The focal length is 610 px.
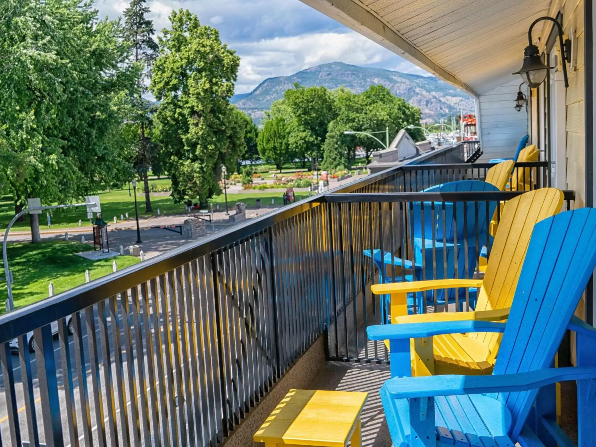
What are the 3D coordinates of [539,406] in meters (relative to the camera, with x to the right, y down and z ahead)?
(0.81, 0.62, 2.06)

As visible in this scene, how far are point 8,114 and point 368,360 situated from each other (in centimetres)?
3116

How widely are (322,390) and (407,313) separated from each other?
1.97 feet

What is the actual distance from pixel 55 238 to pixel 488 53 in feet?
128

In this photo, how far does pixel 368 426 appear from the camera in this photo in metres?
2.84

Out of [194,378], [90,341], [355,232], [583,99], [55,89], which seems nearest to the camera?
[90,341]

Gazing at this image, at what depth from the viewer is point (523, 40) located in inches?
329

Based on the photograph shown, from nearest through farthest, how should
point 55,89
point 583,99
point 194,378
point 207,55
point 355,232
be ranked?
point 194,378 < point 583,99 < point 355,232 < point 55,89 < point 207,55

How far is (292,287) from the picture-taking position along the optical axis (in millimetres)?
3123

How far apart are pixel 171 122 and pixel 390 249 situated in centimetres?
4179

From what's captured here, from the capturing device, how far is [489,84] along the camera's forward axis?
47.0ft

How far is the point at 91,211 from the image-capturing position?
90.8ft

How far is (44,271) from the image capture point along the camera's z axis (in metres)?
33.8

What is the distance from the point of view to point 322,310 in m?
3.58

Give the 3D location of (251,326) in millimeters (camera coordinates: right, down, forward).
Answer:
(-200, 446, 2628)

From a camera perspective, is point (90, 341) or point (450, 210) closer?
point (90, 341)

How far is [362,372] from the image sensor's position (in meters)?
3.41

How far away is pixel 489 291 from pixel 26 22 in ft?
104

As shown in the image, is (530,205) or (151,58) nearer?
(530,205)

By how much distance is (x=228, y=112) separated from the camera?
44.8 metres

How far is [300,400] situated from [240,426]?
0.91 feet

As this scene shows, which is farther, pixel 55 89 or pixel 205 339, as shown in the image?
pixel 55 89

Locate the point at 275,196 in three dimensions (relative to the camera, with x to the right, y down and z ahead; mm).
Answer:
(-2513, -2967, 67180)
